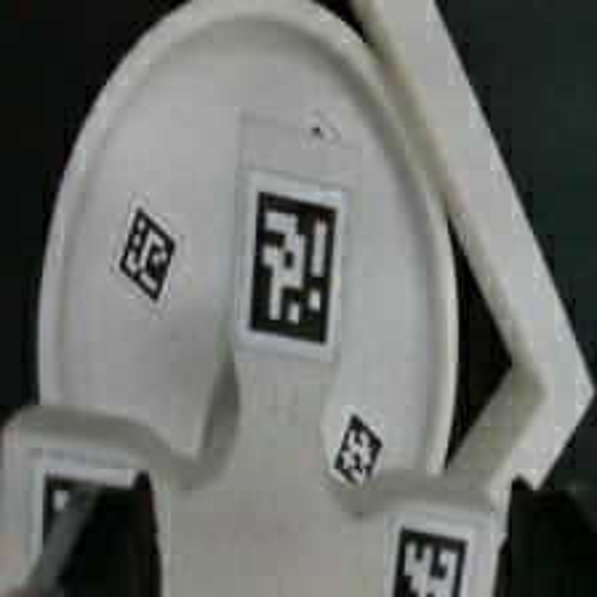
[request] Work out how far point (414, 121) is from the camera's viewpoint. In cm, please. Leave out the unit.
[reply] 19.9
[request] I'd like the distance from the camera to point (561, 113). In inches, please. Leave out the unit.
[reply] 8.9
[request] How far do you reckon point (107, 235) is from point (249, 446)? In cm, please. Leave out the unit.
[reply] 12.8
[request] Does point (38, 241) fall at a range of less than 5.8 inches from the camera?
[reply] No
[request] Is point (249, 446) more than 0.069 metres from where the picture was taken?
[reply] Yes
